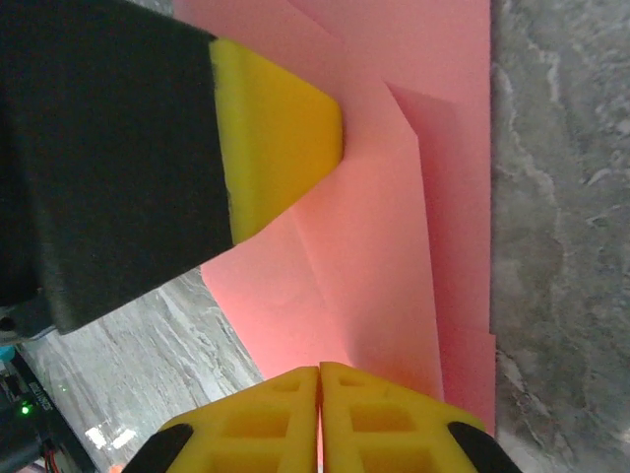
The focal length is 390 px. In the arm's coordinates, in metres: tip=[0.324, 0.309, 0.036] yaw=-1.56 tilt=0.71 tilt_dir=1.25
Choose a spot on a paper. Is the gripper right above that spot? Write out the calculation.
Paper: at (394, 246)
Spot straight below the gripper: (359, 352)
Offset right in the picture ≈ 0.009 m
Offset up in the picture ≈ 0.032 m
Picture right, in the arm's axes = (cos(yaw), sin(yaw)) = (cos(-1.56), sin(-1.56)) = (0.011, -1.000)
Picture up, in the arm's axes = (-sin(yaw), cos(yaw)) = (1.000, 0.011)
Move = offset right · picture right + offset up · picture up = 0.009 · (0.011, -1.000) + 0.032 · (1.000, 0.011) = (0.032, -0.009) m
New position = tip + move = (0.324, 0.309) + (0.032, -0.009) = (0.356, 0.300) m
Distance to move = √(0.032² + (-0.009)²) = 0.033 m
Lined up (within 0.02 m)? 0.033 ≥ 0.02, so no
